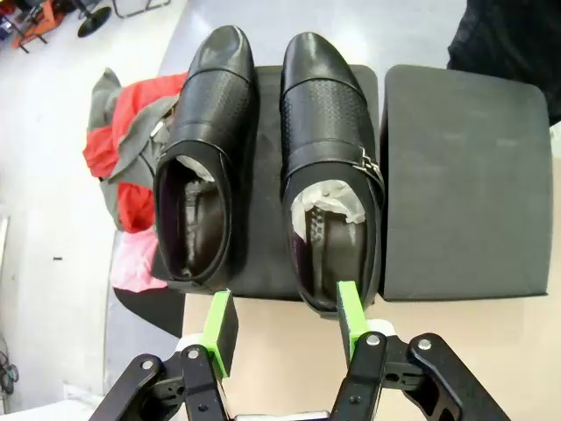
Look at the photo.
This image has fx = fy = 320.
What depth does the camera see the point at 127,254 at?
Roughly 928 millimetres.
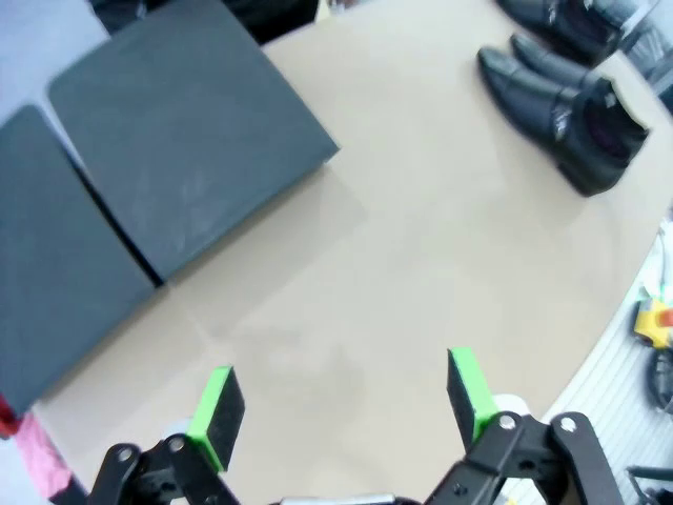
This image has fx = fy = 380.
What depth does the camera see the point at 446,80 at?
Roughly 486 millimetres.
